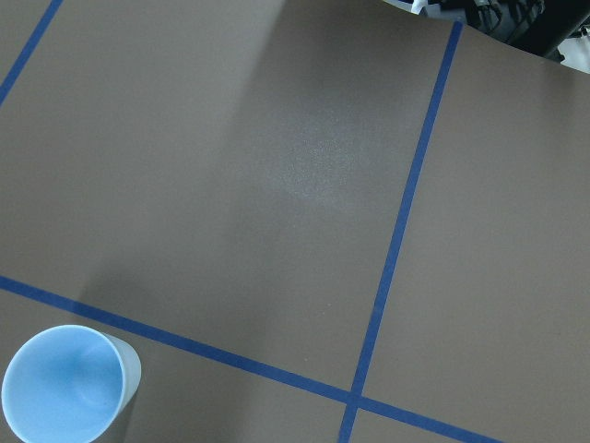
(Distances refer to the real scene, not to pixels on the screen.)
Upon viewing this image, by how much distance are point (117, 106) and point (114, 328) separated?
0.679 feet

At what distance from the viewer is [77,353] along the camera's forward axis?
0.349 metres

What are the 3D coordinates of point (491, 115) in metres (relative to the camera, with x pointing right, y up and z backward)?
(0.205, 0.109, -0.444)

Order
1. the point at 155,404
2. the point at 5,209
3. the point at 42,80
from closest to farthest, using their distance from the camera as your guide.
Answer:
the point at 155,404 → the point at 5,209 → the point at 42,80

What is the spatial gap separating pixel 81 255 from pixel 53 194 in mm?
63

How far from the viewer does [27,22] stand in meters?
0.420

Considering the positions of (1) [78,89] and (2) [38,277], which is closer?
(2) [38,277]

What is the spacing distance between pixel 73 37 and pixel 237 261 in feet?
0.914

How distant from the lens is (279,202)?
401mm

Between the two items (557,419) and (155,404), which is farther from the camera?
(557,419)

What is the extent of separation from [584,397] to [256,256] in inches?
12.74

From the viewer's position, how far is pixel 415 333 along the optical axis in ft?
1.257

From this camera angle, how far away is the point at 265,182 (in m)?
0.404

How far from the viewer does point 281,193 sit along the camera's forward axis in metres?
0.403

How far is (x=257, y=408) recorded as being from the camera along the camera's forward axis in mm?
356

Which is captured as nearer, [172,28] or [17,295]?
[17,295]

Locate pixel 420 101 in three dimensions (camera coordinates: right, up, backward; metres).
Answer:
(0.130, 0.122, -0.440)

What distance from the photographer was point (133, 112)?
1.340ft

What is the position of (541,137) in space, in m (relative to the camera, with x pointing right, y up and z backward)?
(0.257, 0.087, -0.443)

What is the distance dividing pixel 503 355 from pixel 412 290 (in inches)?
3.95

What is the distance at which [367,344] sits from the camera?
1.237 feet

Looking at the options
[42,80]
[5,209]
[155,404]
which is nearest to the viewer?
[155,404]

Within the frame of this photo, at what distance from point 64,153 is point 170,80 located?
121 mm
